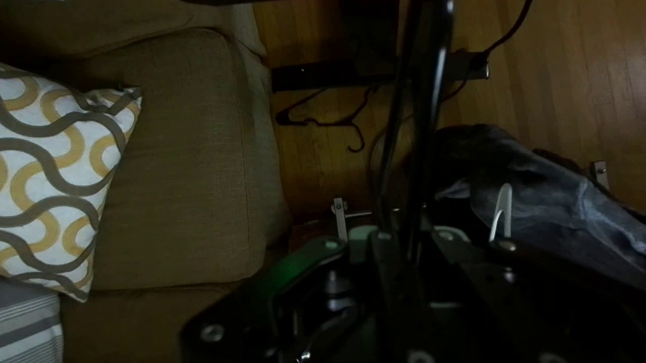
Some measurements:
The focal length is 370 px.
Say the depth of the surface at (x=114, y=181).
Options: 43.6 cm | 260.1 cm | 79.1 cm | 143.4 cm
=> 79.1 cm
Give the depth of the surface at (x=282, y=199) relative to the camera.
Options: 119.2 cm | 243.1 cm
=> 119.2 cm
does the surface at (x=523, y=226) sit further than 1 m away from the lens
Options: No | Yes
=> No
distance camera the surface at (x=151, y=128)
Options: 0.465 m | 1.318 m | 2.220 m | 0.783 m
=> 0.783 m
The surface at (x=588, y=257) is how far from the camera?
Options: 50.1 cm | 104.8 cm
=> 50.1 cm
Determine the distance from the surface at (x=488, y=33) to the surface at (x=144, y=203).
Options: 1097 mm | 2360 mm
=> 1097 mm
